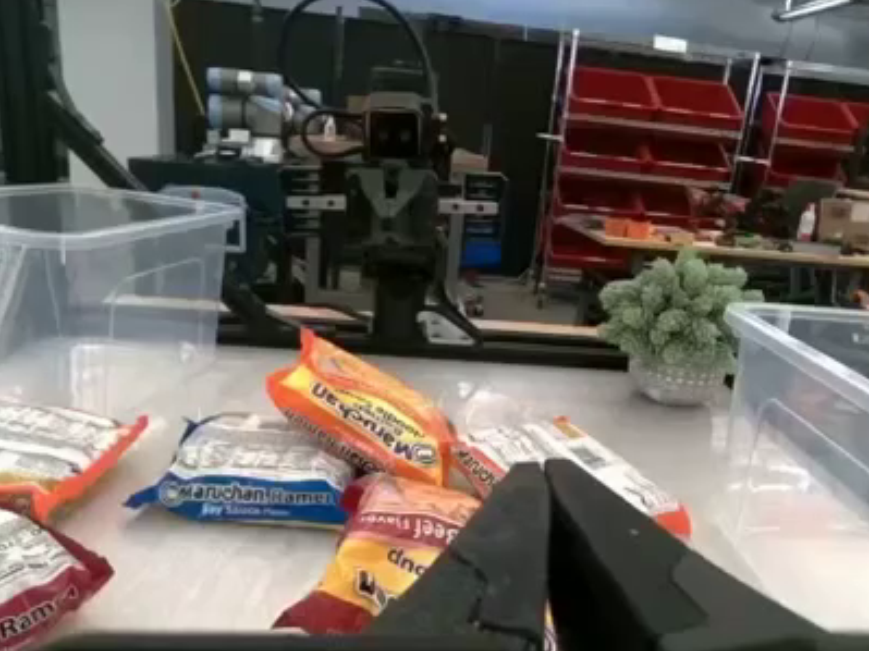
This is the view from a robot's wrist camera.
Moving straight along its axis, the tool tip reaches the level of the yellow-orange packet at (371, 419) after 0.322 metres.
Relative to the gripper, the yellow-orange packet at (371, 419) is on the left.
